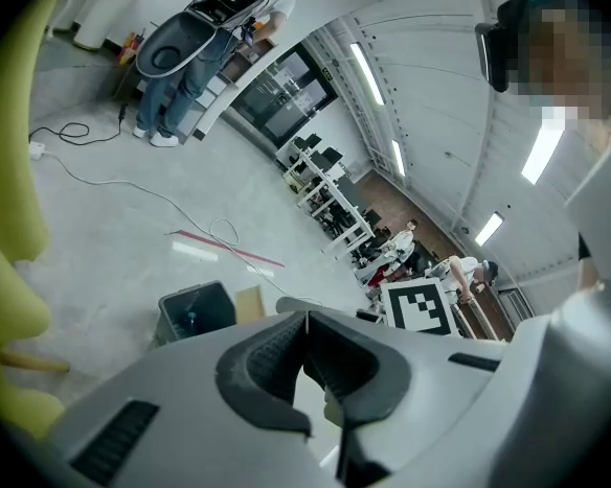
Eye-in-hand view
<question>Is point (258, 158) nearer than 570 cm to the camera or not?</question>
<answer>yes</answer>
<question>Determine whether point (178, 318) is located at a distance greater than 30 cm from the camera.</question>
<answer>yes</answer>
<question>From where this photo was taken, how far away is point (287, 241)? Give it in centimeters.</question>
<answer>Approximately 161.6 cm.</answer>
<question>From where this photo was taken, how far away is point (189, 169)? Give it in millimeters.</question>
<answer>Its depth is about 991 mm.</answer>
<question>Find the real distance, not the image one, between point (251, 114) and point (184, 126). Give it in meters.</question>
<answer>I get 3.008 m.</answer>
